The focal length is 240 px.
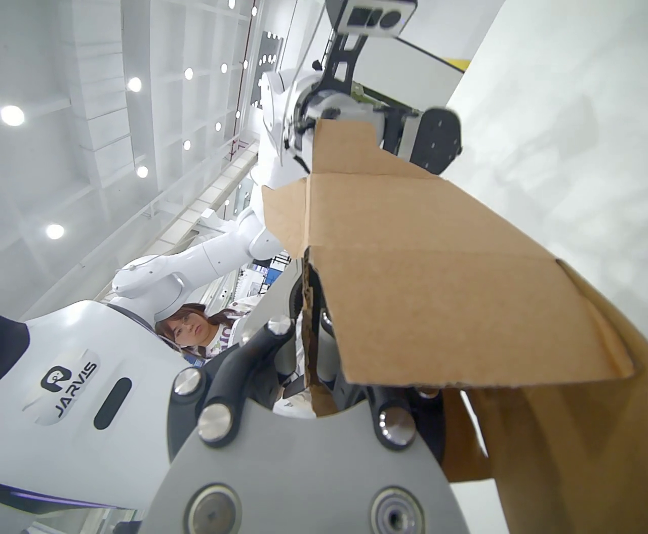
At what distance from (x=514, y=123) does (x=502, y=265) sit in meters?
0.324

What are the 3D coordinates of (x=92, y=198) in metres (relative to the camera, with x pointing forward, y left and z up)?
(3.818, 3.805, 0.862)

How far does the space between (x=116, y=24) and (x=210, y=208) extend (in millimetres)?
3503

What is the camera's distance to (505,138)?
0.291 meters

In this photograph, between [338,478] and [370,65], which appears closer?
[338,478]

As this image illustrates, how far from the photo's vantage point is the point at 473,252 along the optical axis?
0.078 meters

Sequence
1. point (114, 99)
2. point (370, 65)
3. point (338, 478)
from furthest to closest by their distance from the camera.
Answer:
1. point (114, 99)
2. point (370, 65)
3. point (338, 478)

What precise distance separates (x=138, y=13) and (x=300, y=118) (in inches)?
214.46

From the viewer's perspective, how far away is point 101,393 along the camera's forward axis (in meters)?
0.301

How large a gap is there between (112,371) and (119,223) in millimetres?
5314

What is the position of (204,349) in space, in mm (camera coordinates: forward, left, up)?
(1014, 498, -424)

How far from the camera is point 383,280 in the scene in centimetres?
6.6

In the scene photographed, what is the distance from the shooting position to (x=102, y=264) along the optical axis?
4.120 metres

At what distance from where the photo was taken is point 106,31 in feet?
10.435

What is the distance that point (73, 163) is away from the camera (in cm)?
354.2

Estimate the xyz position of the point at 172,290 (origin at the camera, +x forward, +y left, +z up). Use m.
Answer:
(0.511, 0.318, -0.085)

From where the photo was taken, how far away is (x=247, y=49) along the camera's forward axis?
5.443 metres

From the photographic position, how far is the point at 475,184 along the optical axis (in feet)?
1.071

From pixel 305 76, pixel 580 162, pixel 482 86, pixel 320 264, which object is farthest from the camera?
pixel 482 86

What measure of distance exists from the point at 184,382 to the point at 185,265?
20.12 inches

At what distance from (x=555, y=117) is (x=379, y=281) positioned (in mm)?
315

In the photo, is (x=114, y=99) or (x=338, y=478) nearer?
(x=338, y=478)

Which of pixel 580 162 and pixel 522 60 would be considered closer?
pixel 580 162
